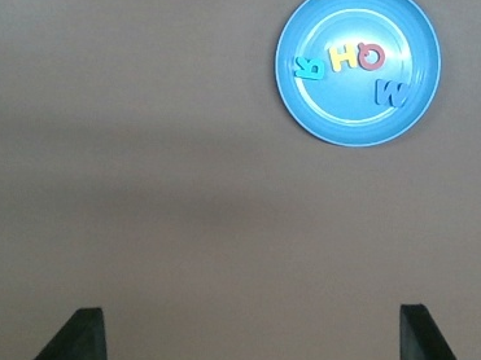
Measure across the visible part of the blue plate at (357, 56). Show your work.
Actual span: about 19.7 cm
Edges: (275, 64), (440, 64)
Span in the image = 440 - 275 = 165 px
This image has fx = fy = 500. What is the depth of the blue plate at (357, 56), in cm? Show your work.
Distance from the camera = focal length * actual span / span in the image = 500 * 19.7 / 165 = 59.7 cm
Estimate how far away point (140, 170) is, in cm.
64.4
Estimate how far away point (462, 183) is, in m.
0.638
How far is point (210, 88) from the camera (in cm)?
63.1
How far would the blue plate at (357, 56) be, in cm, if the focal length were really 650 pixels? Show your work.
Distance from the camera = focal length * actual span / span in the image = 650 * 19.7 / 165 = 77.6 cm
